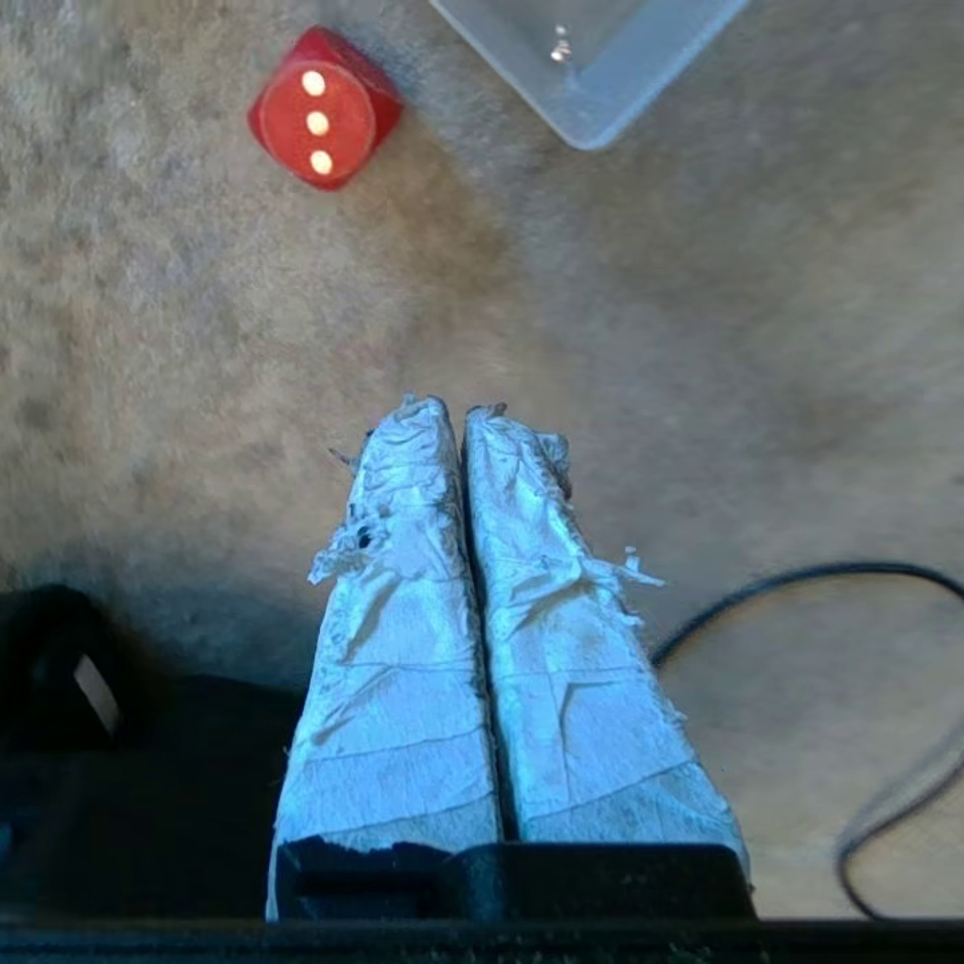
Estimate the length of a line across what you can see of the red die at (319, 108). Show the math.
Actual span ≈ 4.9 cm
Endpoints: (274, 71), (373, 151)
Span in the image = √((373 − 274)² + (151 − 71)²) = 127 px
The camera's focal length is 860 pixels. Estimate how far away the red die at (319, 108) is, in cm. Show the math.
Depth = focal length × actual span ÷ span in the image = 860 × 4.9 ÷ 127 = 33.2 cm
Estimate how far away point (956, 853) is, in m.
0.631
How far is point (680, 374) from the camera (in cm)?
44.2
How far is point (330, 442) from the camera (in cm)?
48.3
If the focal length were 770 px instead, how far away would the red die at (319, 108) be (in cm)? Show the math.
Depth = focal length × actual span ÷ span in the image = 770 × 4.9 ÷ 127 = 29.7 cm
